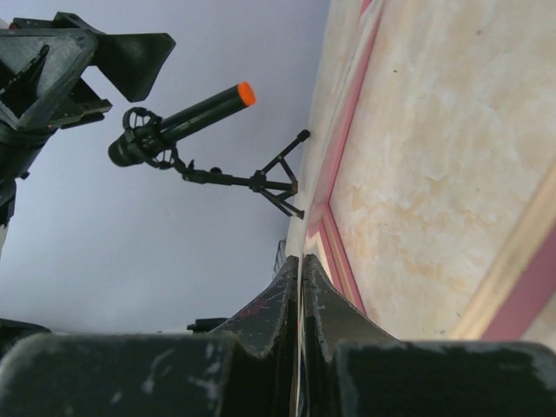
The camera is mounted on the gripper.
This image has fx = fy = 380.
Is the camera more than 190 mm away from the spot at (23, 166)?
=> yes
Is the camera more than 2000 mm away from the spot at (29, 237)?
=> no
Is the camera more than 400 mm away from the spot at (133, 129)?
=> yes
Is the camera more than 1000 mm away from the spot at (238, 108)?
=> no
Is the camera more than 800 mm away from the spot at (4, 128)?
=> no
